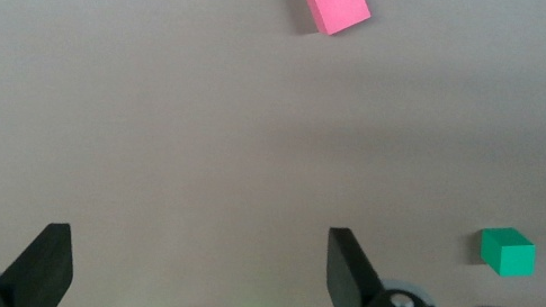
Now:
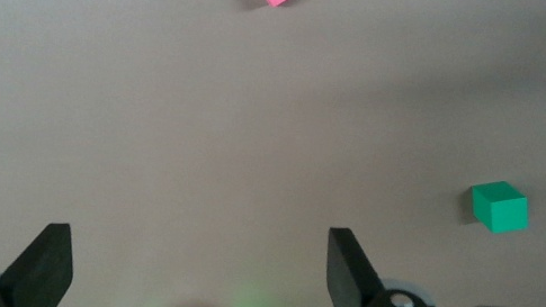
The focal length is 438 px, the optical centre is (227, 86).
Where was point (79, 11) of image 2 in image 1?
[138, 13]
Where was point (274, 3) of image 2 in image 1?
[329, 32]
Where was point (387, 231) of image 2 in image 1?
[397, 262]
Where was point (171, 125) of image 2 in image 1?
[208, 133]
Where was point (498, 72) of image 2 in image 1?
[520, 124]
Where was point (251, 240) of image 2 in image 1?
[266, 255]
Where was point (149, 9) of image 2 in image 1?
[205, 20]
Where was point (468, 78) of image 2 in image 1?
[492, 126]
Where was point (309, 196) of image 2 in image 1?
[328, 219]
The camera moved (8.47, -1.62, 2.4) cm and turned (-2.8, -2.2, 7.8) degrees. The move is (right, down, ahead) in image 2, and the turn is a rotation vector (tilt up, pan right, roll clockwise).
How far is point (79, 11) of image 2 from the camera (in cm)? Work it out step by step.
In image 1: (138, 13)
Lens distortion: small
Without the rotation = (138, 13) rotated by (2.8, 2.2, -7.8) degrees = (144, 3)
Parallax in x = 144 - 79 = 65 px
Pixels from centre = 144 - 227 = -83 px
Depth = (focal length × move right - pixels from centre × move ahead) / parallax = (438 × 8.47 - (-83) × 2.4) / 65 = (3709.86 - (-199.2)) / 65 = 3909.06 / 65 = 60.1 cm
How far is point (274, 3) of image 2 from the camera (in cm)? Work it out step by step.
In image 1: (329, 32)
Lens distortion: small
Without the rotation = (329, 32) rotated by (2.8, 2.2, -7.8) degrees = (338, -5)
Parallax in x = 338 - 274 = 64 px
Pixels from centre = 338 - 227 = 111 px
Depth = (focal length × move right - pixels from centre × move ahead) / parallax = (438 × 8.47 - 111 × 2.4) / 64 = (3709.86 - 266.4) / 64 = 3443.46 / 64 = 53.8 cm
